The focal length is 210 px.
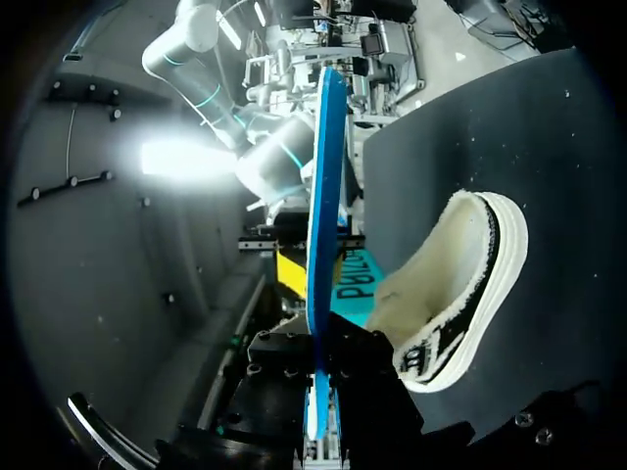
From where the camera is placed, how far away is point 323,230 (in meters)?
0.079

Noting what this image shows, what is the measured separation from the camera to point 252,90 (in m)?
1.098

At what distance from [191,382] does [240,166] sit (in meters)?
3.167

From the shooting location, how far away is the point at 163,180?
2229 mm

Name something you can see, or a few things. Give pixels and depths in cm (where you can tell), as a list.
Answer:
- insole (323, 196): 7.6 cm
- shoe (460, 284)

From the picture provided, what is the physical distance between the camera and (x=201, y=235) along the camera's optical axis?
3314mm

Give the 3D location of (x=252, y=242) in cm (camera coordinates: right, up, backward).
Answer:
(-6.9, -0.2, -20.9)

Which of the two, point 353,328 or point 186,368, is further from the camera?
point 186,368

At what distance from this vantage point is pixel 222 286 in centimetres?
409.9

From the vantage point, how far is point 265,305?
14.605 ft

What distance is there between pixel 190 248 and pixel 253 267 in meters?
2.073

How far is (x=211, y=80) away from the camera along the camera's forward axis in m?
0.377

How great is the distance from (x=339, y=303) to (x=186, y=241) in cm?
330.7

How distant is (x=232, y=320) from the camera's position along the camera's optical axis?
3372 millimetres

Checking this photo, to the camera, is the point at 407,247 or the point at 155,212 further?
the point at 155,212

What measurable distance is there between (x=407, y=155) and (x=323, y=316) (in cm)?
34.2

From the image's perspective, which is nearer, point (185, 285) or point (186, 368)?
point (186, 368)

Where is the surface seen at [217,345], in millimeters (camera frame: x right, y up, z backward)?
(-1650, -1714, -2790)
